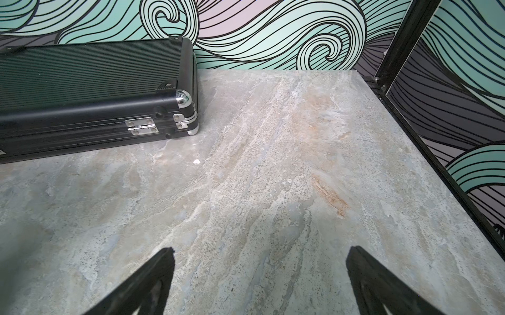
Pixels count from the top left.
<question>Relative to the gripper, how far over to the left or right is the black ribbed briefcase at [90, 90]?</question>
<answer>21.0 cm to the left.</answer>
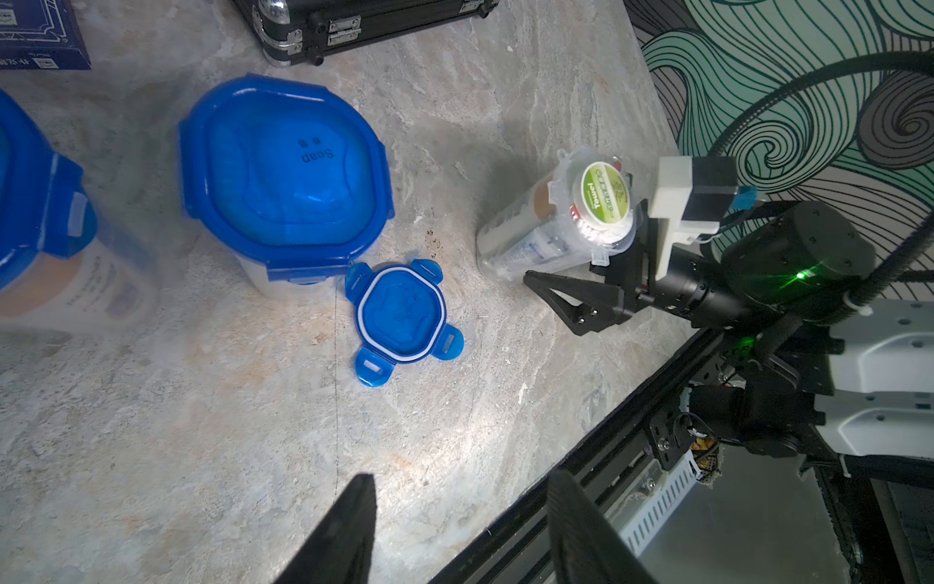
<question>Relative to the gripper, how far over to the left or right is the green-labelled round pack at [604, 194]?</question>
<answer>10.4 cm to the right.</answer>
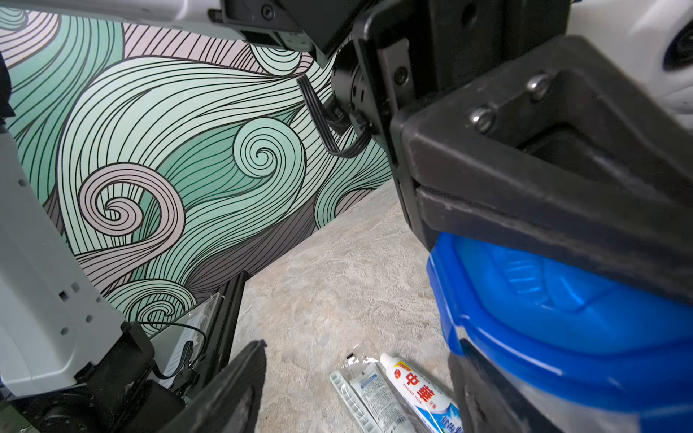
<question>Relative to the gripper, how far over to the left or right is the toothpaste tube at [419, 389]?</question>
<answer>5.1 cm to the right.</answer>
